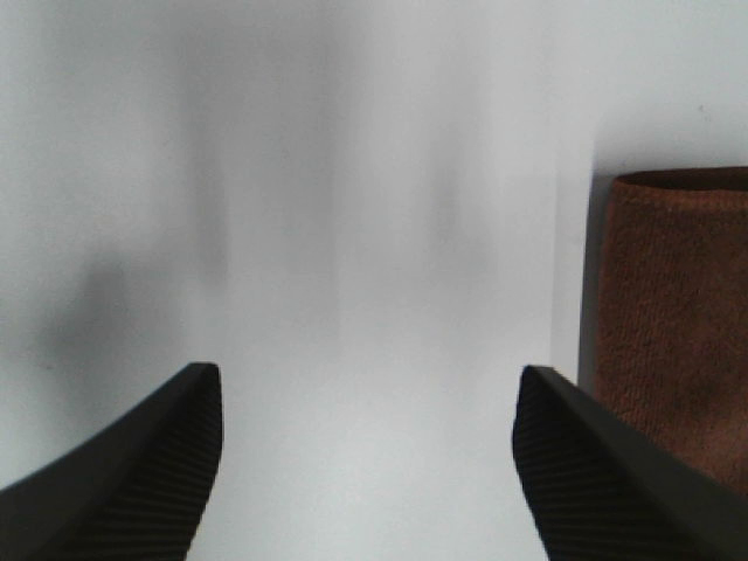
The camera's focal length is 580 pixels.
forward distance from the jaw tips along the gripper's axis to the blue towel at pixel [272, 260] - no blue towel in this image
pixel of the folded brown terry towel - [671, 316]
